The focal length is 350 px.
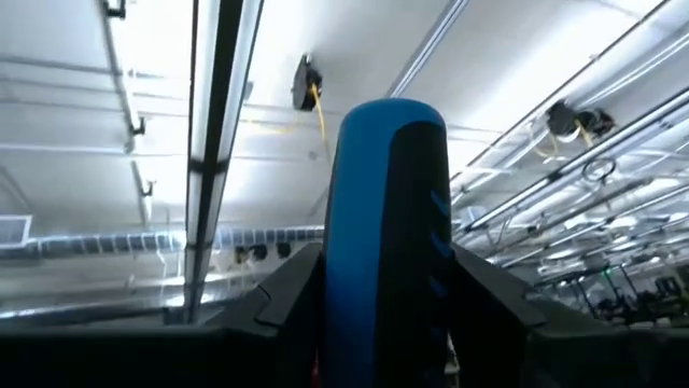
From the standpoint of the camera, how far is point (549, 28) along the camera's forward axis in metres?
2.680

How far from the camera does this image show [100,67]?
2202 millimetres

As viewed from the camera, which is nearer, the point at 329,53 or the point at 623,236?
the point at 329,53

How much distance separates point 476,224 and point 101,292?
4797mm

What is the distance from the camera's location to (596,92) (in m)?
3.414

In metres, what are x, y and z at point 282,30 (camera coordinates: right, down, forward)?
(-0.409, -1.061, 2.231)

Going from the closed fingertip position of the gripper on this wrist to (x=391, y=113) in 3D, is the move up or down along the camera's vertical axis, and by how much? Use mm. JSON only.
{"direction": "up", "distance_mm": 39}

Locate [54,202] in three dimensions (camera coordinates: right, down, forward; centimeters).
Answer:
(-271.5, 5.9, 320.4)

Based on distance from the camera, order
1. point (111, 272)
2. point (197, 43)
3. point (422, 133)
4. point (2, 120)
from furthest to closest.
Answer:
1. point (111, 272)
2. point (2, 120)
3. point (197, 43)
4. point (422, 133)

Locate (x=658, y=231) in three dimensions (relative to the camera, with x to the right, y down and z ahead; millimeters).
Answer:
(4527, 514, 4999)

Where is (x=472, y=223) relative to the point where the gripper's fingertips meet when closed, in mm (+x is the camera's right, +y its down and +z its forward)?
(1756, 373, 4772)

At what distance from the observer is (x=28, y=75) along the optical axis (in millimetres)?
2141

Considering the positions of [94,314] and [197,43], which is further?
[94,314]

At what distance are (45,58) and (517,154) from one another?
4393 millimetres

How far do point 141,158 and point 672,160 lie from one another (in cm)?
575.7

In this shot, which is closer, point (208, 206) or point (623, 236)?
point (208, 206)

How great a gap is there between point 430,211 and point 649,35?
4033 millimetres

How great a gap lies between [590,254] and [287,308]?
6529mm

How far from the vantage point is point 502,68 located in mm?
2951

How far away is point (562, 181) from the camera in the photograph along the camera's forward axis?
380.1cm

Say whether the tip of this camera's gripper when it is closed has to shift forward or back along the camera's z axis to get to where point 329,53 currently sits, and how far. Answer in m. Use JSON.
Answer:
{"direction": "forward", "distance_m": 2.359}

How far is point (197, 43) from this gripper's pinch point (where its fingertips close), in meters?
1.350

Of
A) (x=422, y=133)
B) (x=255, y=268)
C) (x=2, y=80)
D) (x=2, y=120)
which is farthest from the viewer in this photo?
(x=255, y=268)

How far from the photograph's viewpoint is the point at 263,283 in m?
0.076

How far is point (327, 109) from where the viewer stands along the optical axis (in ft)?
9.756

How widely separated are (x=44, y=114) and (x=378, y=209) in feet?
10.478

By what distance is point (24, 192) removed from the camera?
9.874 feet
